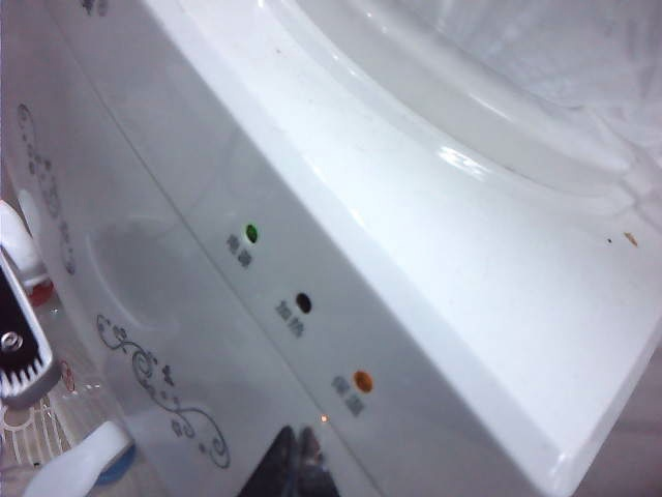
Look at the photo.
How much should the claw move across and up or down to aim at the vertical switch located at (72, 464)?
left by 9.8 cm, down by 9.1 cm
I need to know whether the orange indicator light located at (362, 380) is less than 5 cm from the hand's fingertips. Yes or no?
yes
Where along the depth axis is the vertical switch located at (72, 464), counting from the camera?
18.9 cm
